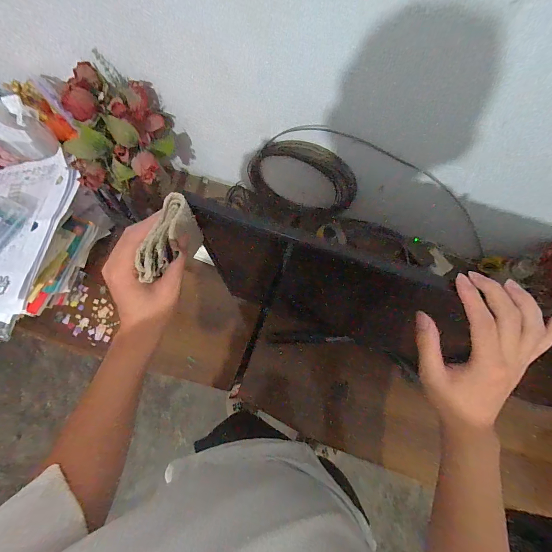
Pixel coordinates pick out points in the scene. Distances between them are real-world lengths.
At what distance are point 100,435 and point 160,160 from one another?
573 mm

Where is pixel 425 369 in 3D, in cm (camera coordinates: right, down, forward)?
(15.0, 9.4, 30.1)

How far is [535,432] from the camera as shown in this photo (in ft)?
2.514

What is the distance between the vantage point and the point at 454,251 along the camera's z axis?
745 millimetres

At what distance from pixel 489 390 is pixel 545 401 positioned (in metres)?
0.715

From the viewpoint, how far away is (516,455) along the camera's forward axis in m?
0.809

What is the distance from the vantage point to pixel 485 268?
70.6 centimetres

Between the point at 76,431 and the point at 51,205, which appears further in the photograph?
the point at 51,205

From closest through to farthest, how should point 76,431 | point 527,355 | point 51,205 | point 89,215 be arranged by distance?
point 527,355 → point 76,431 → point 51,205 → point 89,215

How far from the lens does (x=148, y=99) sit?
62.3cm

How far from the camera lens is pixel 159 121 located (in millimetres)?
654

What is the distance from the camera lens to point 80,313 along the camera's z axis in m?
0.775

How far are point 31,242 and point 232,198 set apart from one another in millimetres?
481

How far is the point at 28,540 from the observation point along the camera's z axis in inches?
9.72

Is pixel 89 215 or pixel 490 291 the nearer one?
pixel 490 291

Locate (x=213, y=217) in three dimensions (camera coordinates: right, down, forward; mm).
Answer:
(-155, -147, 750)

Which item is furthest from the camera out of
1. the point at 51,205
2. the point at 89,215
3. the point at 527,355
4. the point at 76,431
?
the point at 89,215

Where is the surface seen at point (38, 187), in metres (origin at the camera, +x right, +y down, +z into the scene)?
(-0.556, -0.207, 0.701)

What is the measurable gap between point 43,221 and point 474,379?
0.799 metres

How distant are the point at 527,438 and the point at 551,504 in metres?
0.139

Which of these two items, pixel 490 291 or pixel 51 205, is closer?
pixel 490 291

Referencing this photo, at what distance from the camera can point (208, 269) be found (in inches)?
30.57

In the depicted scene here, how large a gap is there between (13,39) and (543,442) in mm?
1656
